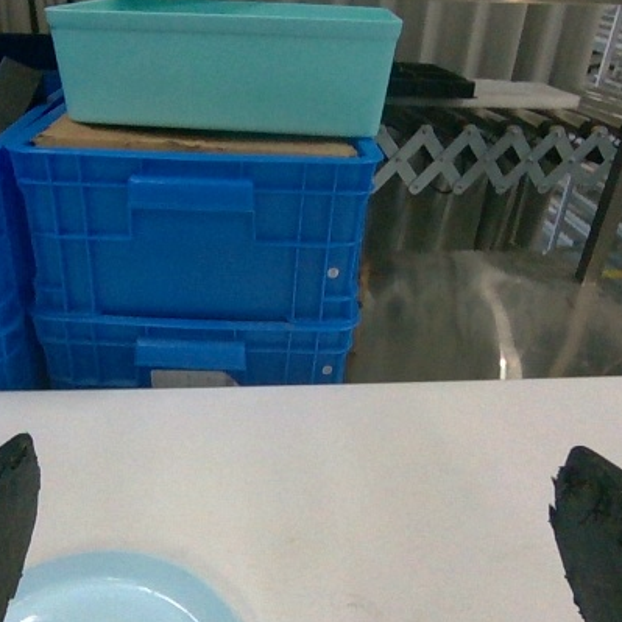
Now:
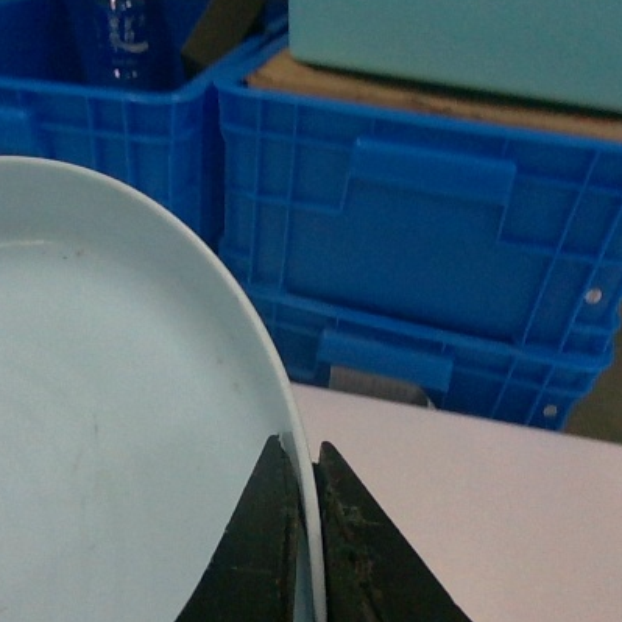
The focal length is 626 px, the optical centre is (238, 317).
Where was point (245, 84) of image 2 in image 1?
[33, 144]
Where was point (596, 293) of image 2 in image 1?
[334, 270]
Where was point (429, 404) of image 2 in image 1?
[234, 384]
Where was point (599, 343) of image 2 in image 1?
[346, 307]
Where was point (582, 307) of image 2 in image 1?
[326, 283]
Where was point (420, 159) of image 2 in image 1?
[181, 187]
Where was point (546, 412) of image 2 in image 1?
[324, 371]
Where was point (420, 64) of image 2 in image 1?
[173, 115]
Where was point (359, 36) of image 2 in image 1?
[122, 98]
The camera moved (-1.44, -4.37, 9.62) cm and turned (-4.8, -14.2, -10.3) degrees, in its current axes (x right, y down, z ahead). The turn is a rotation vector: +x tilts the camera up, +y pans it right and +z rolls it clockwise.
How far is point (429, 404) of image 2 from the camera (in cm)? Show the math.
In image 1: (234, 384)
Lens distortion: small
With the camera's turn undone = (234, 384) rotated by (4.8, 14.2, 10.3) degrees = (383, 345)
Disparity in y = 345 - 404 = -59 px
Pixels from centre = 345 - 317 = 28 px
Depth = (focal length * move down - pixels from centre * move ahead) / disparity = (626 * (-4.37) - 28 * 9.62) / (-59) = (-2735.62 - 269.36) / (-59) = -3004.98 / (-59) = 50.9 cm
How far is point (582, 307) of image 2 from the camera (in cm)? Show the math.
In image 1: (326, 283)
Lens distortion: small
With the camera's turn undone = (326, 283) rotated by (4.8, 14.2, 10.3) degrees = (504, 258)
Disparity in x = 504 - 582 = -78 px
Pixels from centre = 504 - 238 = 266 px
Depth = (focal length * move right - pixels from centre * move ahead) / disparity = (626 * (-1.44) - 266 * 9.62) / (-78) = (-901.44 - 2558.92) / (-78) = -3460.36 / (-78) = 44.4 cm
